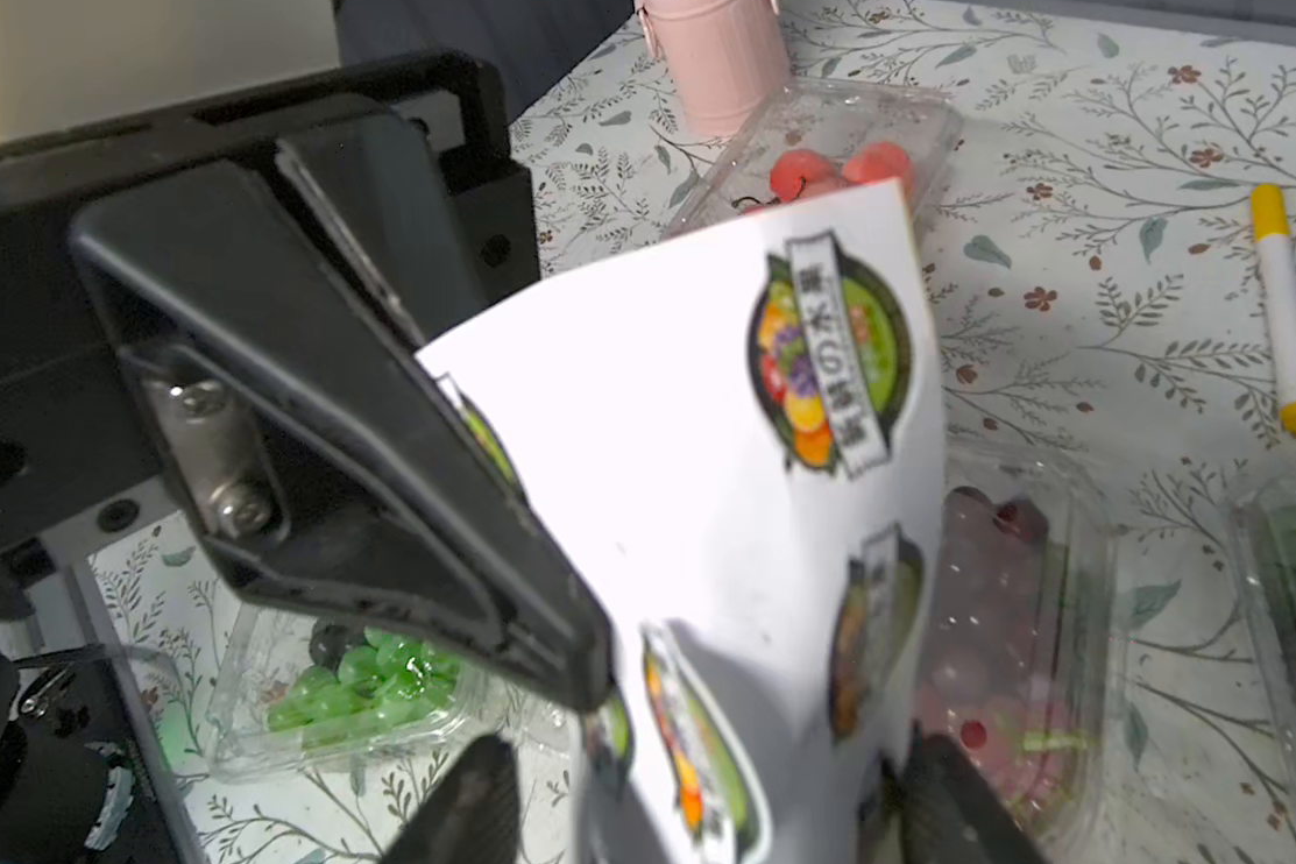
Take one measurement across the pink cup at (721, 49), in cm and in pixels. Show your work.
Physical span ≈ 8.5 cm
Edge pixels: (668, 70), (779, 27)
Span in the image = √((779 - 668)² + (70 - 27)²) = 119 px
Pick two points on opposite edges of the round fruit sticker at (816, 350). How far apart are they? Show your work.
Physical span ≈ 1.5 cm
Edge pixels: (749, 339), (909, 367)
Span in the image = √((909 - 749)² + (367 - 339)²) = 162 px
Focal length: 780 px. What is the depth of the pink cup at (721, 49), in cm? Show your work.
Distance = focal length · physical span / span in the image = 780 · 8.5 / 119 = 55.7 cm
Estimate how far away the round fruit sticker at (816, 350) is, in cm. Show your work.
Distance = focal length · physical span / span in the image = 780 · 1.5 / 162 = 7.2 cm
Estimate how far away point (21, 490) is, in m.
0.107
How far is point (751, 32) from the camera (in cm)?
55.9
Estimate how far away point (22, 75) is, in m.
0.103
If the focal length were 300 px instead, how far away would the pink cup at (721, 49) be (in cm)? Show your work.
Distance = focal length · physical span / span in the image = 300 · 8.5 / 119 = 21.4 cm
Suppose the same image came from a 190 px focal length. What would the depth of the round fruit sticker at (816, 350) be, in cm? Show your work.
Distance = focal length · physical span / span in the image = 190 · 1.5 / 162 = 1.8 cm
